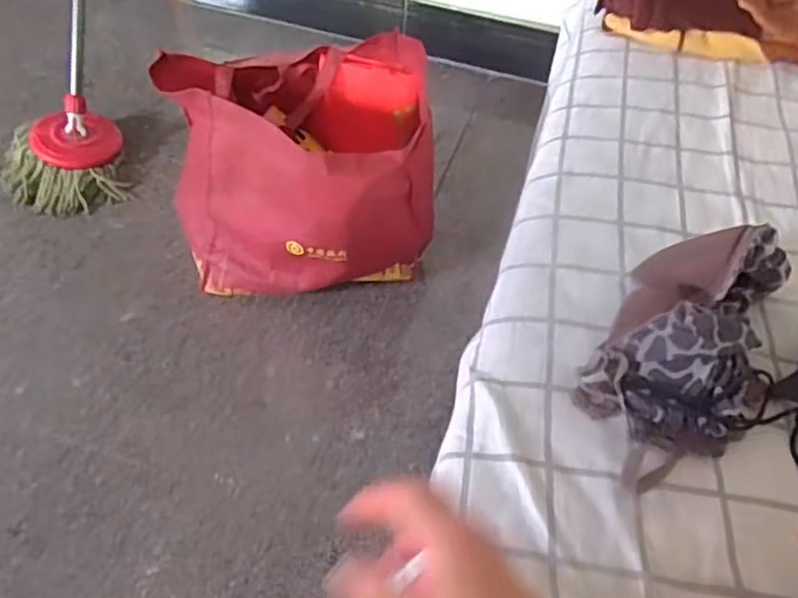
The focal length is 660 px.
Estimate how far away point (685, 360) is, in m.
0.503
